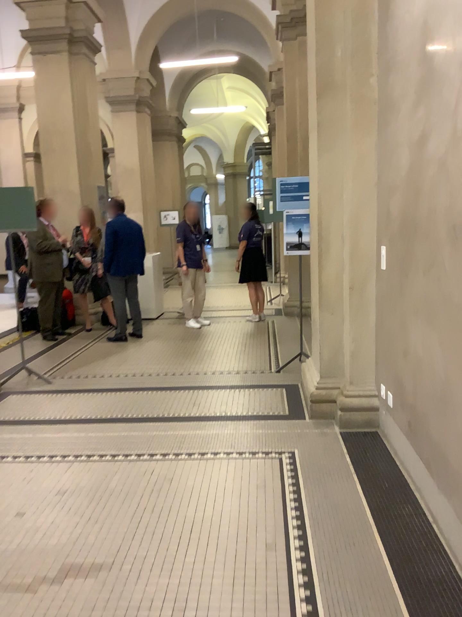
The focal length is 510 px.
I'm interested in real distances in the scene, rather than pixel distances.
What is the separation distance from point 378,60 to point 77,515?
2.99m

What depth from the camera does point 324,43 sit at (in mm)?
3404

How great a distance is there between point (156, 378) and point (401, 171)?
2.89m

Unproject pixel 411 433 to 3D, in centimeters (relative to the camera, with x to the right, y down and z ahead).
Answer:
(95, 69, 269)

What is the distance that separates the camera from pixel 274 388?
4.24m

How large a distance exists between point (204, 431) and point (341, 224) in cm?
170

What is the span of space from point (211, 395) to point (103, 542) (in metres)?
1.93

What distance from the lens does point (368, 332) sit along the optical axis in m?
3.49

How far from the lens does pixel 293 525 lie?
239 centimetres

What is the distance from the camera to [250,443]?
3336 millimetres

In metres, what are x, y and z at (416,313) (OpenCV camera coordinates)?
(0.92, 0.06, 2.53)

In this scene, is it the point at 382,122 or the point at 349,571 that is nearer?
the point at 349,571

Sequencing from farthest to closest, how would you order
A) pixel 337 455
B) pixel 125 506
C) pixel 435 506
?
1. pixel 337 455
2. pixel 125 506
3. pixel 435 506

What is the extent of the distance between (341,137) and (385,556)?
8.00ft

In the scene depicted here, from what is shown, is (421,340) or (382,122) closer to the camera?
(421,340)

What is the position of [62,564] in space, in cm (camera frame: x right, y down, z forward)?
(-71, 111, 219)

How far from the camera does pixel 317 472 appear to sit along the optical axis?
9.53ft

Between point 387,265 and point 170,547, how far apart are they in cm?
194

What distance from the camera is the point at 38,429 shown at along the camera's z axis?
367 cm

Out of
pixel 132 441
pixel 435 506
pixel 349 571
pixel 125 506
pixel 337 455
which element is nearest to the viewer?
pixel 349 571

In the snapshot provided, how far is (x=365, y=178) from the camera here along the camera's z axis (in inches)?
128

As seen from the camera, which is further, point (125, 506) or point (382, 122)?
point (382, 122)

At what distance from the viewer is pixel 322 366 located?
3.79 m
